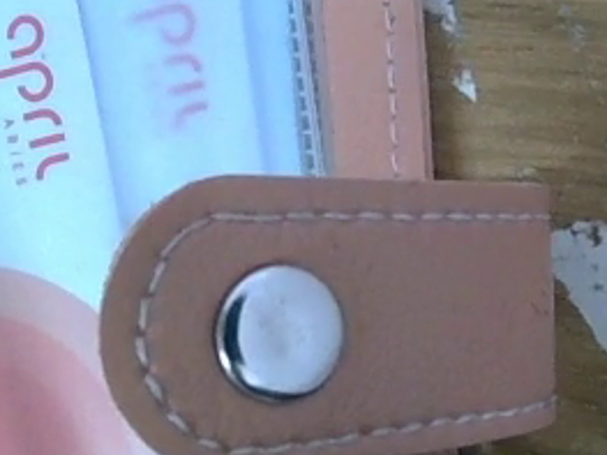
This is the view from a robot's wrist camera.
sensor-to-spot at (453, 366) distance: 7 cm
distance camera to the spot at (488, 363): 7 cm
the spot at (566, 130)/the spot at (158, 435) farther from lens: the spot at (566, 130)
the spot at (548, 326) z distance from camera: 8 cm
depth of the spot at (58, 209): 11 cm
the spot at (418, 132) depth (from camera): 9 cm
